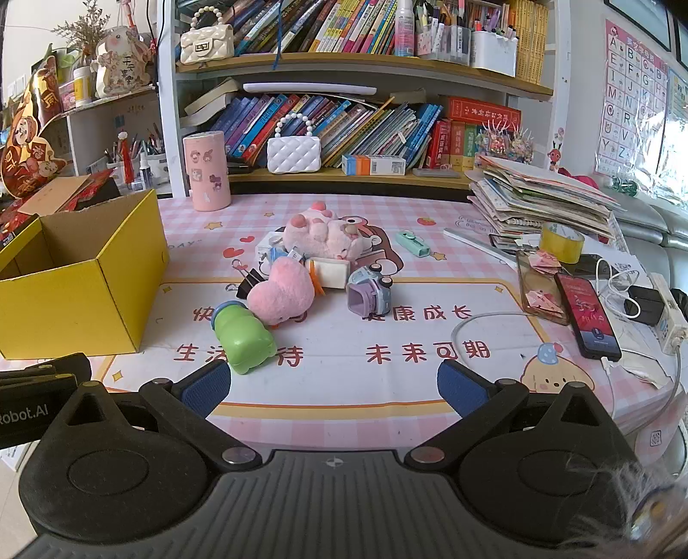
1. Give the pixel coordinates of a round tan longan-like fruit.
There isn't a round tan longan-like fruit in this view.
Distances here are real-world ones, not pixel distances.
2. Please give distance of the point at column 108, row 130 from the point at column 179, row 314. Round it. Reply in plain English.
Measured in 3D, the distance from the point at column 108, row 130 to the point at column 179, row 314 is 98 cm.
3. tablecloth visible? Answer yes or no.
Yes
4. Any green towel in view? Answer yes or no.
No
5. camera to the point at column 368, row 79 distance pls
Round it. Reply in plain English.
The distance between the lens and the point at column 368, row 79 is 70 cm.
